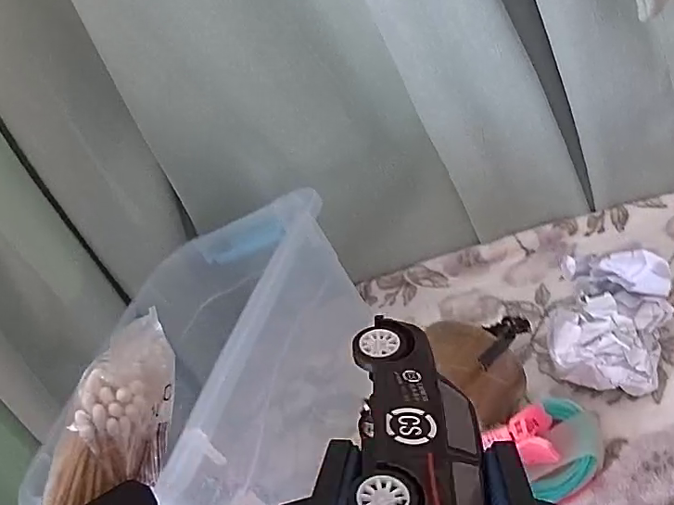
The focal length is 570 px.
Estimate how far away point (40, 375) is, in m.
0.464
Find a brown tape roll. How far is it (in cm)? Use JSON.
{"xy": [492, 375], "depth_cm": 35.0}
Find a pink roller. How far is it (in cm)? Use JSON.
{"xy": [530, 422], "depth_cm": 32.5}
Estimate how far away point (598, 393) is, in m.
0.367
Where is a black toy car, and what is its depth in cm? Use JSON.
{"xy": [419, 450], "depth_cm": 11.0}
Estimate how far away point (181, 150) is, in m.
0.476
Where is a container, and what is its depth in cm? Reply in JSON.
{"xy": [257, 348], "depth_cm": 33.8}
